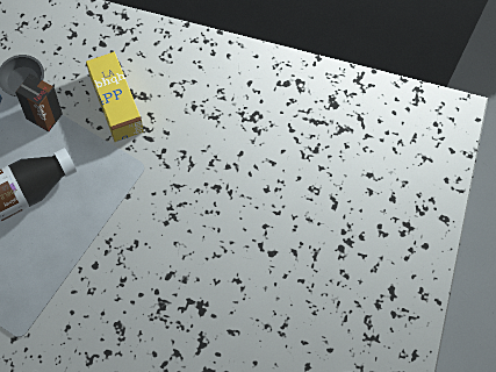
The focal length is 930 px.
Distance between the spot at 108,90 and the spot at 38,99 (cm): 8.6 cm
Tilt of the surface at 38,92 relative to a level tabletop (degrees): 1°
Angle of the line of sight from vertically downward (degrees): 22°
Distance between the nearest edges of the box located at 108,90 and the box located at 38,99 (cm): 4.5 cm
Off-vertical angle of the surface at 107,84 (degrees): 90°
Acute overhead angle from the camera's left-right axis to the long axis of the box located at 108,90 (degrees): 68°
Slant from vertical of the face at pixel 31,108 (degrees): 1°
